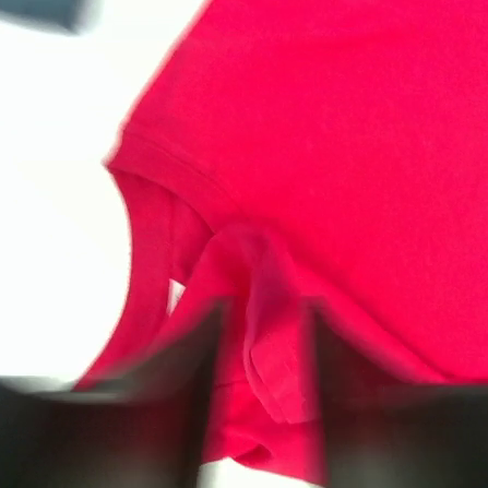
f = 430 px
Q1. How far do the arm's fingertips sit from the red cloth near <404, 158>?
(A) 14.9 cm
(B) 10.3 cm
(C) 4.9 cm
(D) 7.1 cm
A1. (A) 14.9 cm

